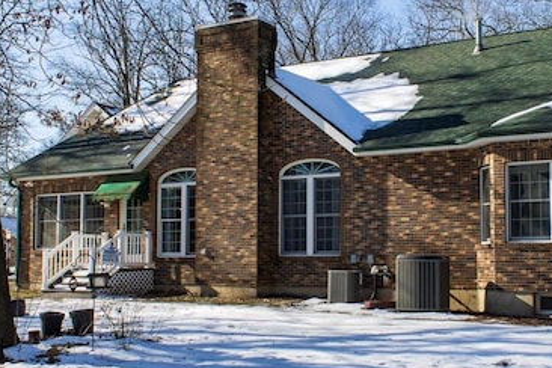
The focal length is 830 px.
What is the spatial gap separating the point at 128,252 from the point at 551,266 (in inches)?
406

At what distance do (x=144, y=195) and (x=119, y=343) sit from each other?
9930 millimetres

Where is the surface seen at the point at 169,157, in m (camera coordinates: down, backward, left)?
(-0.64, -20.24, 2.54)

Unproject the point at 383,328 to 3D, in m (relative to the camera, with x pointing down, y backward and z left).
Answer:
(2.23, -12.77, -1.67)

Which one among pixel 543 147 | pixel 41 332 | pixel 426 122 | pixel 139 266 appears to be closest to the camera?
pixel 41 332

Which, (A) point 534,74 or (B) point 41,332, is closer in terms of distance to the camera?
(B) point 41,332

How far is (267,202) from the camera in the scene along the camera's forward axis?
18474 millimetres

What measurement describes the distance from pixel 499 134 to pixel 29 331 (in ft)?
27.5

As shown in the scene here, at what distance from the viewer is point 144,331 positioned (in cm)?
1222

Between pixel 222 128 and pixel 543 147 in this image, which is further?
pixel 222 128

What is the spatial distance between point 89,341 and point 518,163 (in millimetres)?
8057

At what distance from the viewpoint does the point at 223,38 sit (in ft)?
62.7

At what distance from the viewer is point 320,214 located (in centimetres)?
1796

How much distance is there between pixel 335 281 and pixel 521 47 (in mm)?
7619

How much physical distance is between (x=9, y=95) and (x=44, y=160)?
11.6 m

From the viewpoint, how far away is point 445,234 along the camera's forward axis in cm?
1610

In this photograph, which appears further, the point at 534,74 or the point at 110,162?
the point at 110,162

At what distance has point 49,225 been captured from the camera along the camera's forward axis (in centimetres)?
2293

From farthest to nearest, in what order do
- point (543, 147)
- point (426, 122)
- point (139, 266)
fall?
point (139, 266)
point (426, 122)
point (543, 147)

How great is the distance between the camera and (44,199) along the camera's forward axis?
75.4 ft

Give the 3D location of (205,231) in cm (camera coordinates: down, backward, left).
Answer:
(107, -1903, 157)

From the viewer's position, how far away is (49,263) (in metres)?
21.3

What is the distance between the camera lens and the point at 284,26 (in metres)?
43.3
